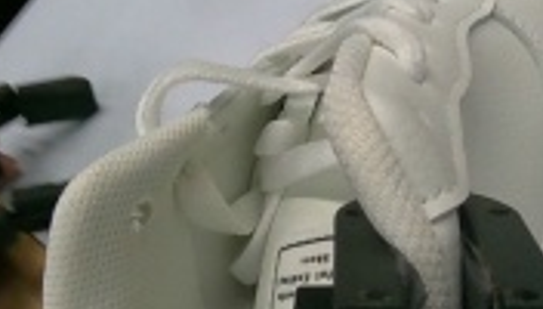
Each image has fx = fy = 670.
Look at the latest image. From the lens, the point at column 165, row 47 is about 0.398 m away.
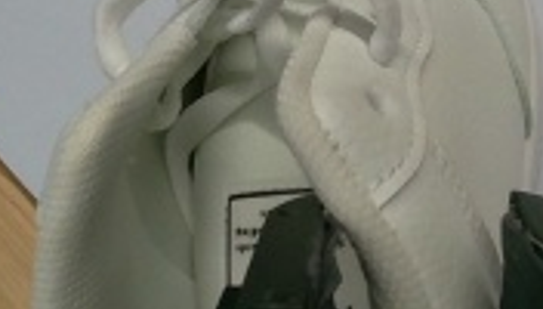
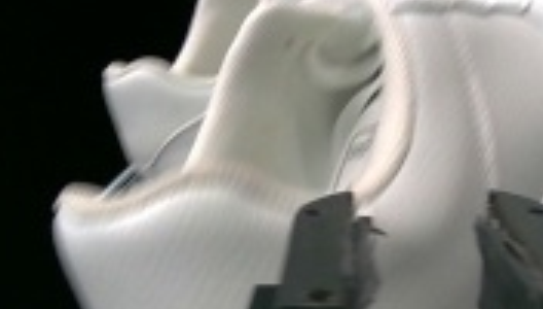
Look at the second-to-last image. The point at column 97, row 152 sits 0.120 m from the camera.
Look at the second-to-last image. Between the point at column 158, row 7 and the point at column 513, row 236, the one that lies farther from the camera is the point at column 158, row 7.
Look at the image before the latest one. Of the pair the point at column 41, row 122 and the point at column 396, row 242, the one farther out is the point at column 41, row 122.
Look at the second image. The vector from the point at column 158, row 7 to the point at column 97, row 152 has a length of 0.171 m.
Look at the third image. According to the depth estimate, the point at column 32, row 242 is 1.277 m from the camera.
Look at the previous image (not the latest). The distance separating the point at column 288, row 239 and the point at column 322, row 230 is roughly 0.006 m.
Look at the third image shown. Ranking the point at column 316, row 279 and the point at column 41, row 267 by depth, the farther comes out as the point at column 41, row 267.
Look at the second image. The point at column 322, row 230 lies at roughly 0.094 m from the camera.
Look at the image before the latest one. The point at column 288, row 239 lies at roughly 0.091 m from the camera.
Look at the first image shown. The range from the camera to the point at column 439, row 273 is 0.087 m.
